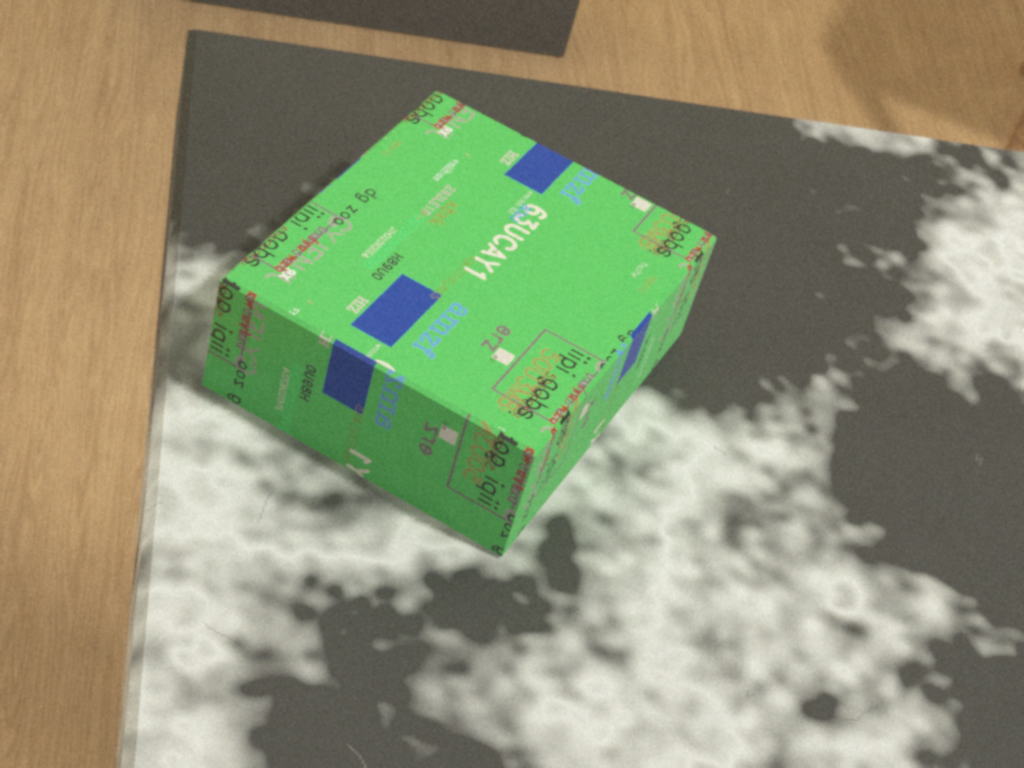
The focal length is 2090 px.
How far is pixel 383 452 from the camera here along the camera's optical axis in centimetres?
39.5

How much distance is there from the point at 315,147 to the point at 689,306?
0.094 metres

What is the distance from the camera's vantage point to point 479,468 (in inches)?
15.17

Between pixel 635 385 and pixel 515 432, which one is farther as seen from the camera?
pixel 635 385

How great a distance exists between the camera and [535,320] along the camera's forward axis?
40.2cm

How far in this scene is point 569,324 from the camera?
0.403m

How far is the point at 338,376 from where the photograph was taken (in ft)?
1.280

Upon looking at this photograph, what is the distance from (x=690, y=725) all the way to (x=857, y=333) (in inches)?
4.90

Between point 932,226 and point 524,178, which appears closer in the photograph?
point 524,178

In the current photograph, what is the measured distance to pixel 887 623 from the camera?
407 mm

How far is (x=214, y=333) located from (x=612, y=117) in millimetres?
144

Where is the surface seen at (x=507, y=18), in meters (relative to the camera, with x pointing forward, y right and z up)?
(2.112, -0.005, 0.369)

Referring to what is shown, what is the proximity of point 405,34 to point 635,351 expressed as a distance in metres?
1.748

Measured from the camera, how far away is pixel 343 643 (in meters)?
0.373

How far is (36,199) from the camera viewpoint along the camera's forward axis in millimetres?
1823

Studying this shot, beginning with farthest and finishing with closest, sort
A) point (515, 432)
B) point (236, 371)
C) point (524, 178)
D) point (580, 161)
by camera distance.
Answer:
point (580, 161) > point (524, 178) > point (236, 371) > point (515, 432)

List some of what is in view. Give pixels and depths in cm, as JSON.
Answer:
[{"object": "box", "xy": [456, 317], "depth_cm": 39.7}]

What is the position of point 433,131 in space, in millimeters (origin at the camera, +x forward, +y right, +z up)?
(437, -16, 53)
